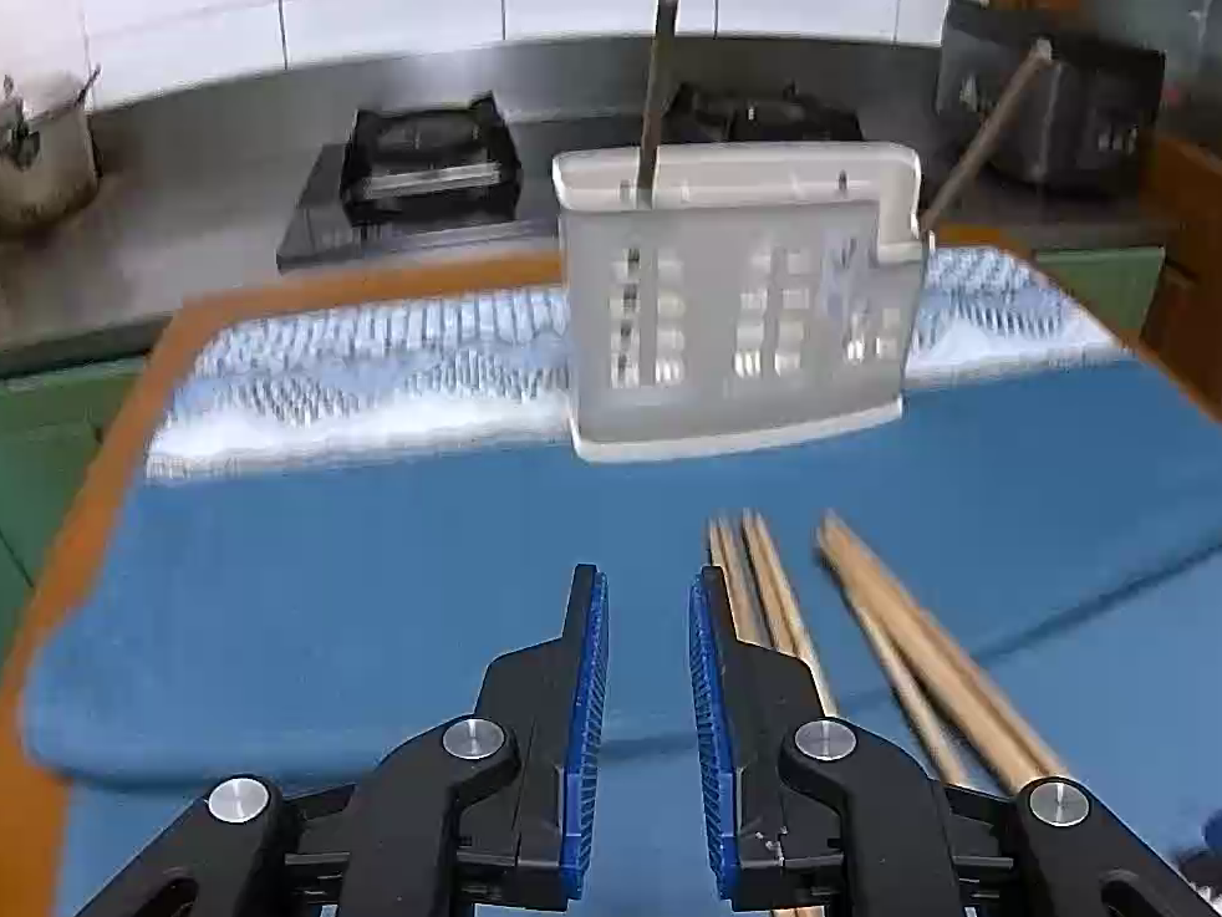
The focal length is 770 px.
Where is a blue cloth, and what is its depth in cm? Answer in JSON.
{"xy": [291, 622], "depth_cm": 30.0}
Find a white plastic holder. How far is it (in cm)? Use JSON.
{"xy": [748, 307], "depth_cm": 36.5}
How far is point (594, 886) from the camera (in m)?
0.224
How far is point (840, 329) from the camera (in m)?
0.387
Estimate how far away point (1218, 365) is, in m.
0.880
